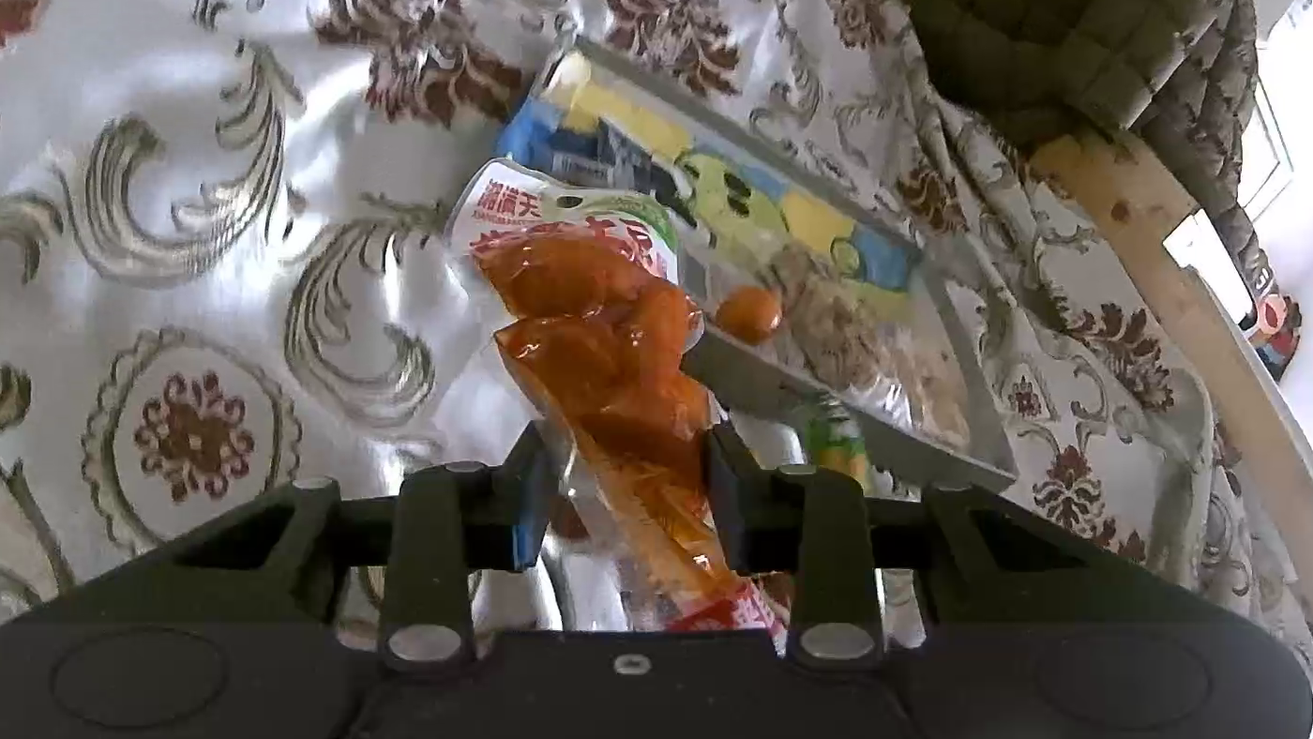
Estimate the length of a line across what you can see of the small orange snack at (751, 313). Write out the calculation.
Physical size ≈ 3.1 cm
Opposite edges: (723, 299), (778, 327)
Size in the image = √((778 - 723)² + (327 - 299)²) = 62 px
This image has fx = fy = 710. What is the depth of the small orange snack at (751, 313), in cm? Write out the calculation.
Depth = focal length × physical size / size in the image = 710 × 3.1 / 62 = 35.5 cm
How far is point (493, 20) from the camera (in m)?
0.463
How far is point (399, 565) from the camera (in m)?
0.072
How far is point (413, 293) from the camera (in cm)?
26.2
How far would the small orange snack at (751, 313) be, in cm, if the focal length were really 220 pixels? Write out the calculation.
Depth = focal length × physical size / size in the image = 220 × 3.1 / 62 = 11.0 cm
